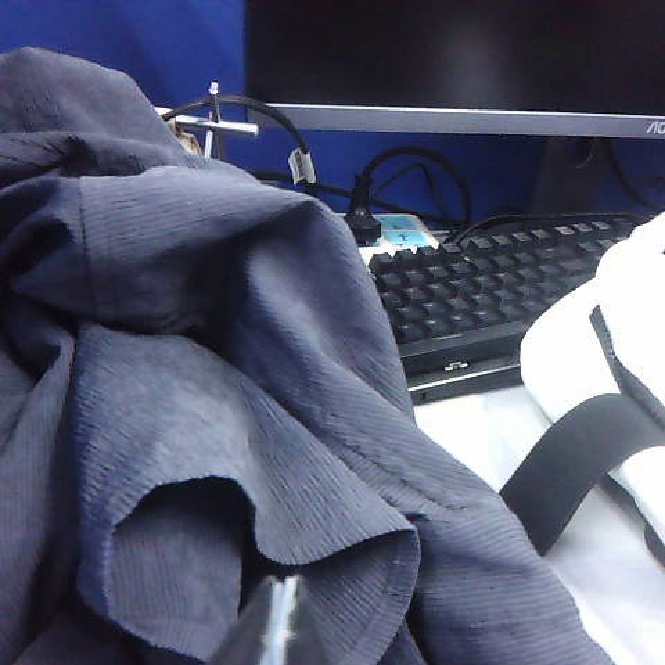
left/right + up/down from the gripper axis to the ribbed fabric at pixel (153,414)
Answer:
left by 45 mm; down by 26 mm
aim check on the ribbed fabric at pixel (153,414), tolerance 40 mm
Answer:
no
